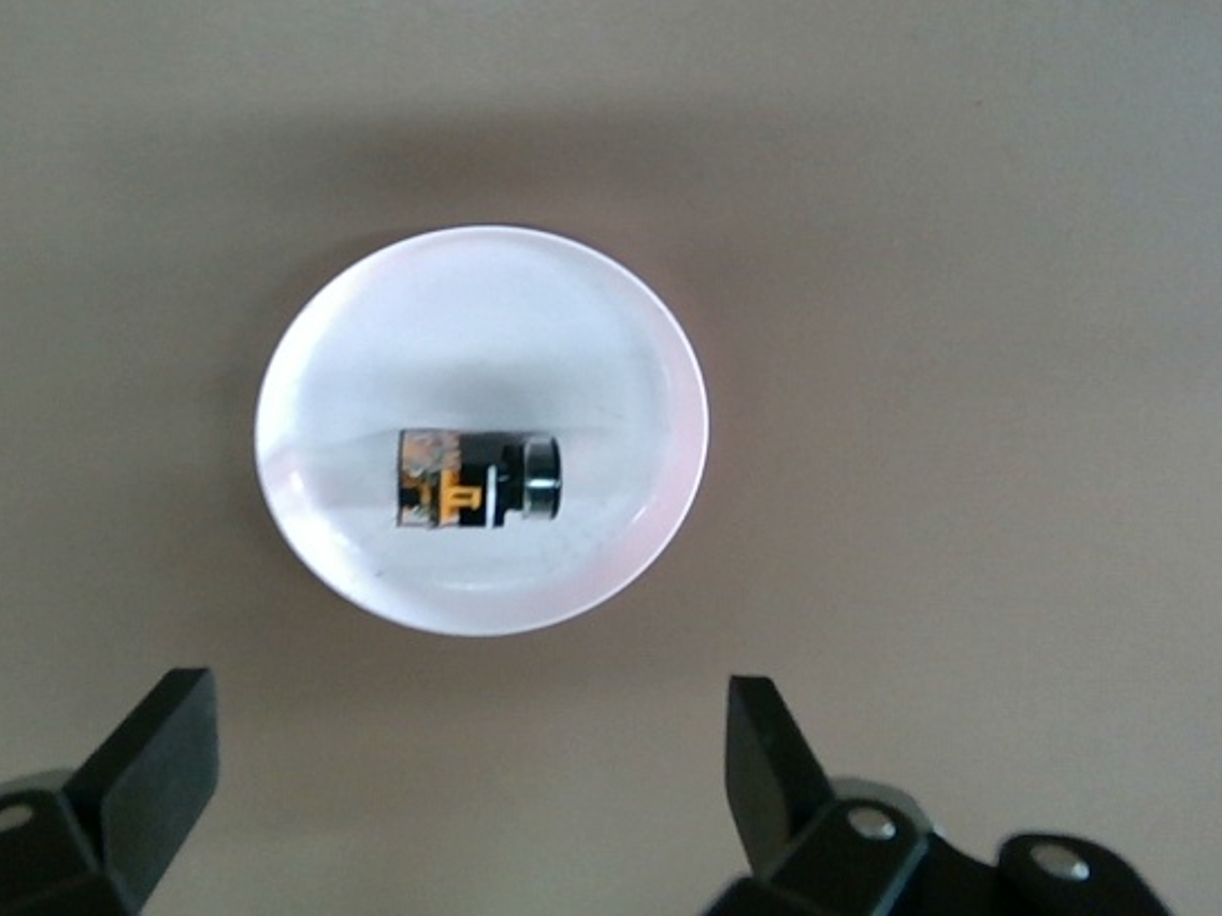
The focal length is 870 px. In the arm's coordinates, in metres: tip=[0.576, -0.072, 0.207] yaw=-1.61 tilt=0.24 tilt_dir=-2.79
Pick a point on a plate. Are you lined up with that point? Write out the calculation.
Plate: at (473, 329)
Where the gripper would land: (457, 355)
Error right in the image ~ 0.008 m
Error up in the image ~ 0.010 m
Image right, in the arm's axes = (cos(yaw), sin(yaw)) = (cos(-1.61), sin(-1.61)) = (-0.039, -0.999)
Image up, in the arm's axes = (-sin(yaw), cos(yaw)) = (0.999, -0.039)
Move = error right * image right + error up * image up = 0.008 * (-0.039, -0.999) + 0.010 * (0.999, -0.039) = (0.010, -0.008) m
Target = tip + move = (0.576, -0.072) + (0.010, -0.008) = (0.586, -0.080) m
Distance to move = sqrt(0.010**2 + (-0.008)**2) = 0.013 m
Lined up (within 0.02 m)? 0.013 < 0.02, so yes
